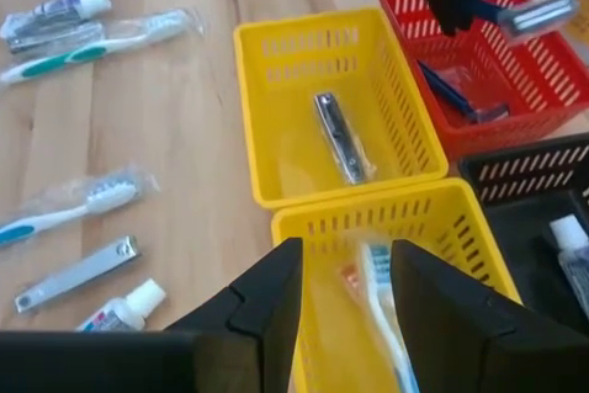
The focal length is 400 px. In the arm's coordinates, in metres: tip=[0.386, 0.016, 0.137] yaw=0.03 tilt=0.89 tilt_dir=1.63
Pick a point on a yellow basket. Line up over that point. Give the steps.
Yellow basket: at (444, 227)
Spot straight below the gripper: (345, 343)
Offset right in the image ≈ 0.063 m
Offset up in the image ≈ 0.064 m
Image right, in the arm's axes = (cos(yaw), sin(yaw)) = (cos(0.03), sin(0.03)) = (1.000, 0.030)
Image up, in the arm's axes = (-sin(yaw), cos(yaw)) = (-0.030, 1.000)
Move = offset right × image right + offset up × image up = 0.063 × (1.000, 0.030) + 0.064 × (-0.030, 1.000) = (0.061, 0.066) m
New position = tip + move = (0.386, 0.016) + (0.061, 0.066) = (0.447, 0.082) m
Distance to move = √(0.061² + 0.066²) = 0.090 m
Already lined up (within 0.02 m)? 0.090 ≥ 0.02, so no
